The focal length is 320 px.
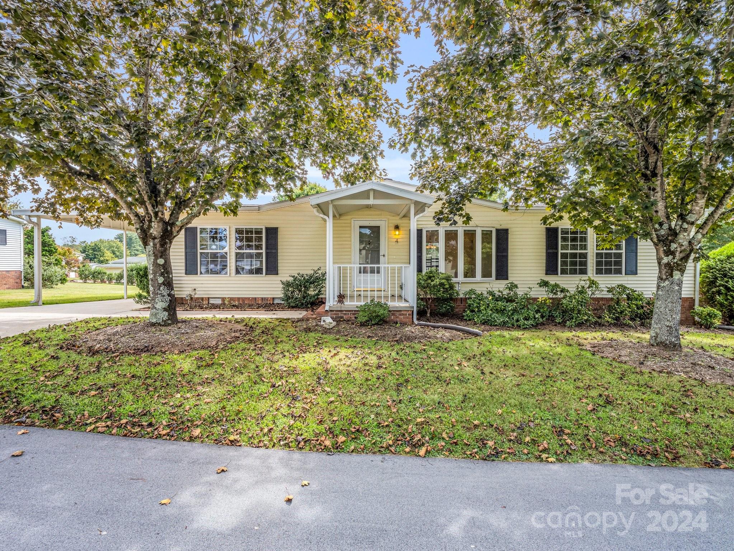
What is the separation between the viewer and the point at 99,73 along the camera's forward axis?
5.52 m

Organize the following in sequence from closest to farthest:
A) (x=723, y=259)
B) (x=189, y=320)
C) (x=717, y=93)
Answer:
1. (x=717, y=93)
2. (x=189, y=320)
3. (x=723, y=259)

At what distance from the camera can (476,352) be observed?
5.66 meters

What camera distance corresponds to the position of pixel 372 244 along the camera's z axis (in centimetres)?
1003

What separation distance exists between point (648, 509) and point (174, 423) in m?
3.91

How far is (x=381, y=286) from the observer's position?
385 inches

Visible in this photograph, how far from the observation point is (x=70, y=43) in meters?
4.29

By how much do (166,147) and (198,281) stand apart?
548 centimetres

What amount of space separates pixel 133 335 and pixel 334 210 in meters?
5.55

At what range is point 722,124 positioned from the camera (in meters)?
4.57

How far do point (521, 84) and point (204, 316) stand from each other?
870 cm

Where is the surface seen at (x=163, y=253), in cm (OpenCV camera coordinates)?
(-397, -42, 631)

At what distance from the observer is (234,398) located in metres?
3.69

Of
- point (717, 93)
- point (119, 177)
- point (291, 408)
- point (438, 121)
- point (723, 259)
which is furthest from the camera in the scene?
point (723, 259)

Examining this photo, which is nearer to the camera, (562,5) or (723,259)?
(562,5)

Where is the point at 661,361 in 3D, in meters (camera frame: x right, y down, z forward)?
(4.64, 1.35, 5.10)

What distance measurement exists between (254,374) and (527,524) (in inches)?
137

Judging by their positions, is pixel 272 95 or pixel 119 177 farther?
pixel 272 95

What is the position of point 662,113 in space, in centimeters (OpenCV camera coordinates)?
(397, -217, 434)

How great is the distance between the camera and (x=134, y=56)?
547 centimetres

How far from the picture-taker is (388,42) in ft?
18.4

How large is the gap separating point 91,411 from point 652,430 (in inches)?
224

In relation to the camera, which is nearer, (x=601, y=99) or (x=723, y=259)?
(x=601, y=99)
